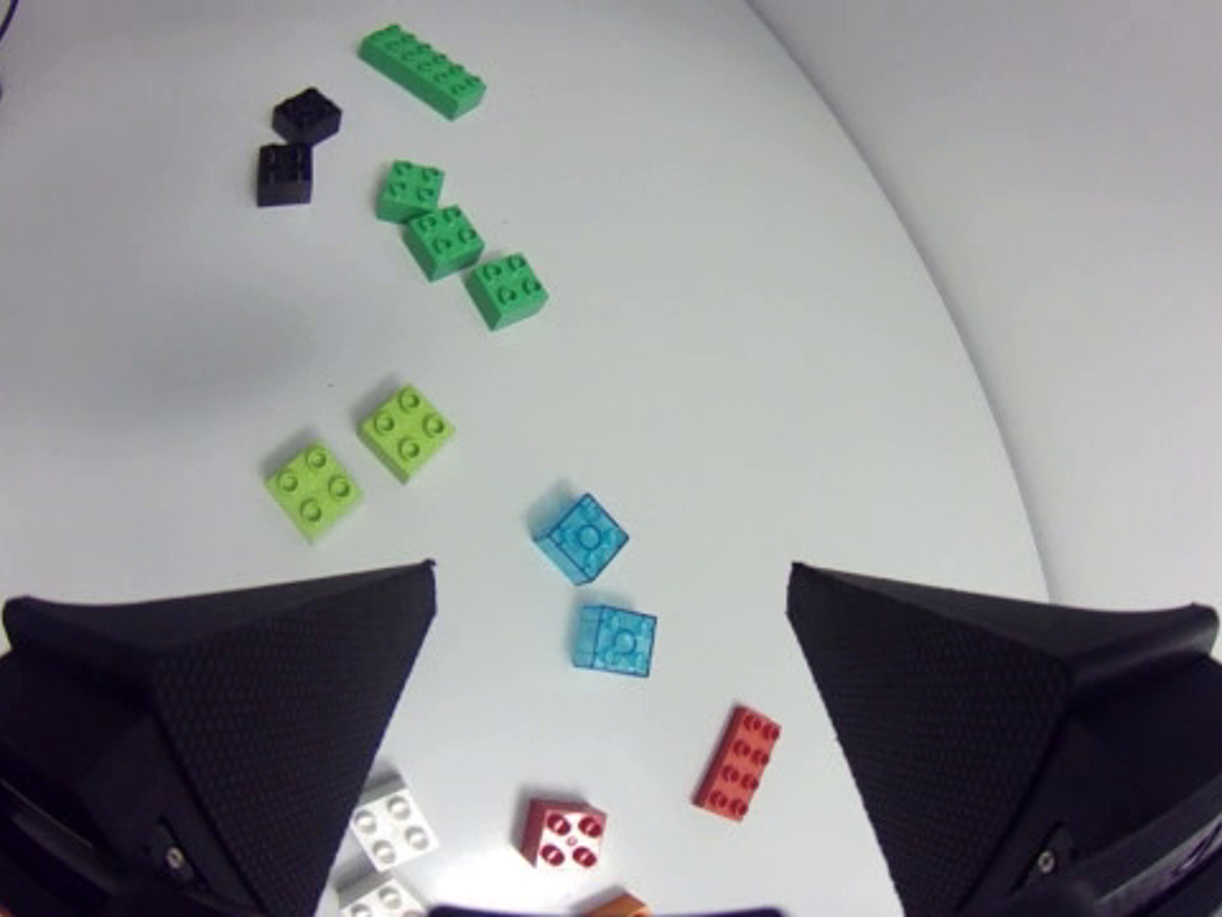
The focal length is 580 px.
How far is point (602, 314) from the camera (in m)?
0.342
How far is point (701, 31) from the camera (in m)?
0.557
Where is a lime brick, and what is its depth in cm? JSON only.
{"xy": [406, 431], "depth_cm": 24.3}
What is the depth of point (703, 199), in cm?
42.9
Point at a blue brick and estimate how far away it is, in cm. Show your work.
Position in the image: (581, 543)
Edges: (558, 564), (609, 517)
Apparent span = √((609 - 558)² + (564 - 517)²) = 69 px
True span ≈ 3.3 cm
Depth = focal length × true span / apparent span = 580 × 3.3 / 69 = 27.7 cm
